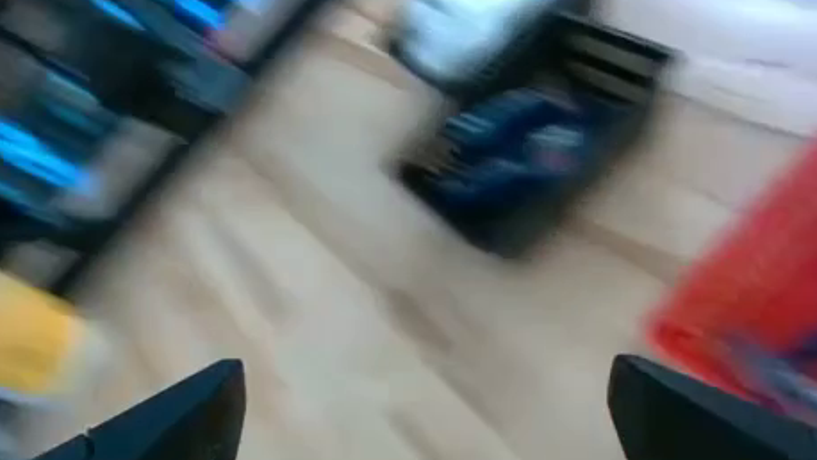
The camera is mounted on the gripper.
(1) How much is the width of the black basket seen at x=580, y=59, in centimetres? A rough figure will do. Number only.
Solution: 15
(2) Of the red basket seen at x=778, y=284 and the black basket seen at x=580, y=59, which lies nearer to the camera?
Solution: red basket
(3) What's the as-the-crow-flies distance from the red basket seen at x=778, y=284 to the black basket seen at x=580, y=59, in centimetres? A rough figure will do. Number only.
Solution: 19
